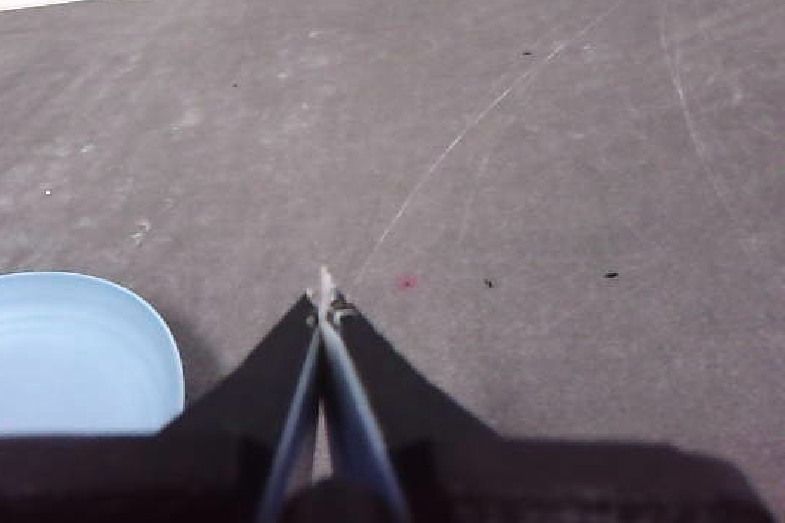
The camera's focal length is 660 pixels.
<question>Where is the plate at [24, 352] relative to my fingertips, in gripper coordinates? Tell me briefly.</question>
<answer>Go 0.14 meters left, 0.11 meters down and 0.14 meters forward.</answer>
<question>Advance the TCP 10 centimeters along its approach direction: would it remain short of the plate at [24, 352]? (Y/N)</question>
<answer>Y</answer>
